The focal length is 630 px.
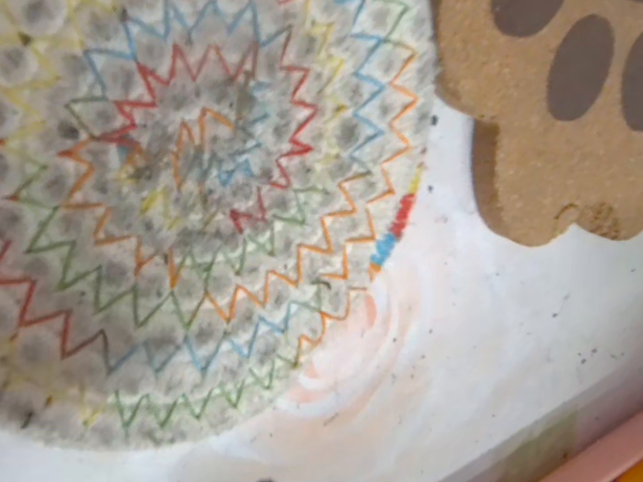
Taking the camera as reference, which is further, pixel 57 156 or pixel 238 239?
pixel 238 239

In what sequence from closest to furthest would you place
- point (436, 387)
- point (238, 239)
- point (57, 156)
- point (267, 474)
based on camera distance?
point (57, 156), point (238, 239), point (267, 474), point (436, 387)

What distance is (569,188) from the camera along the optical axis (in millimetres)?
162

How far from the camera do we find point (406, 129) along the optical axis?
0.128 metres

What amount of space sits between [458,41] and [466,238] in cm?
4.8

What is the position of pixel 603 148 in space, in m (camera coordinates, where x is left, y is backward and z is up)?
(-0.069, -0.165, 0.023)

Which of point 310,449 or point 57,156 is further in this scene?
point 310,449

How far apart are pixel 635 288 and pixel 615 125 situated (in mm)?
59

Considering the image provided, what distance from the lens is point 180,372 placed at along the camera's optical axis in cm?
11.6

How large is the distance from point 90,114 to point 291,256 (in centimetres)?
4.7

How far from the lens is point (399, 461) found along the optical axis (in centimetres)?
16.7

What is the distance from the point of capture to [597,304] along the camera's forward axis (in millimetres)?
196

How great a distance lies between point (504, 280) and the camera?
16.9cm

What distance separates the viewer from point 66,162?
0.091 m

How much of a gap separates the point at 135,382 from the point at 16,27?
0.060m

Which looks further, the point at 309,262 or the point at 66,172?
the point at 309,262

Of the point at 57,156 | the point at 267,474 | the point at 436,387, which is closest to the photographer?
the point at 57,156

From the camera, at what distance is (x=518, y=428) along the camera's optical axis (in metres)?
0.191

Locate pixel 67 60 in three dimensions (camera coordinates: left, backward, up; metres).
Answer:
(0.037, -0.087, 0.025)

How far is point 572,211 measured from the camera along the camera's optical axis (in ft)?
0.542

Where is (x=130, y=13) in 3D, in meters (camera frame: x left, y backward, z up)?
(0.029, -0.090, 0.032)

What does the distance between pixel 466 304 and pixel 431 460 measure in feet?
0.132
